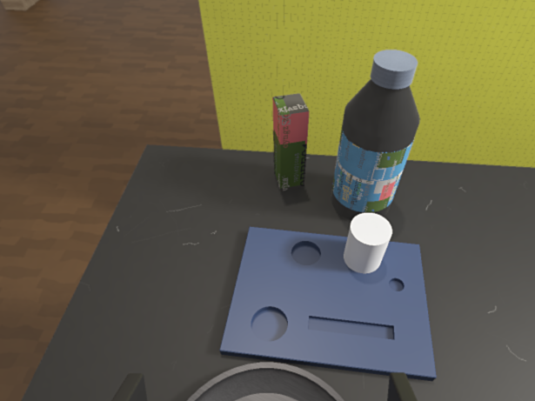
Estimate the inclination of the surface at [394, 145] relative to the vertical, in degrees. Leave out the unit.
0

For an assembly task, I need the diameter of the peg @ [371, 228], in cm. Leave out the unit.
3.1

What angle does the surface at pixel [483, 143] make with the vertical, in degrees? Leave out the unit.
0

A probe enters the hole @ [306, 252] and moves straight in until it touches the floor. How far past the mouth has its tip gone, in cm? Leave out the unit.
0.7

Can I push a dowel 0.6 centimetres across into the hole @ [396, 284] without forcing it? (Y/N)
Y.

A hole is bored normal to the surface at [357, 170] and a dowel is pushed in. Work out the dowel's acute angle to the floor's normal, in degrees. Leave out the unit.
90

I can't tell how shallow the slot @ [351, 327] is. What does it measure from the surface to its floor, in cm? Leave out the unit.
0.4

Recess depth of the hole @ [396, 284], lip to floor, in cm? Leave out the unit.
0.4

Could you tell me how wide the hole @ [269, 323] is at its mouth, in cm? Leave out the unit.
2.8

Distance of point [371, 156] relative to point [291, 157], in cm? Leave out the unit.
8.2

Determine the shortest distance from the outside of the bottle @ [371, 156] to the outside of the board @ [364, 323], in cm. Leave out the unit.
2.5

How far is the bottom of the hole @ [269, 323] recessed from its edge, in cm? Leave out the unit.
0.6

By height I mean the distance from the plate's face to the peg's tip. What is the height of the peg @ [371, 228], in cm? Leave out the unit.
4.0

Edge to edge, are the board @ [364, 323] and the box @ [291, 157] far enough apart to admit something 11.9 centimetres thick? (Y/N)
N.

